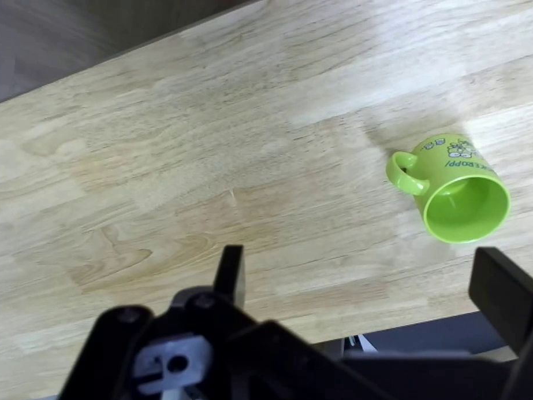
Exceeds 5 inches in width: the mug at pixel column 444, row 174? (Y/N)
N

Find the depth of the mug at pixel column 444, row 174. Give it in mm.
Roughly 423 millimeters from the viewpoint.

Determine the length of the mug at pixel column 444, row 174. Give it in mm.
close to 123 millimeters

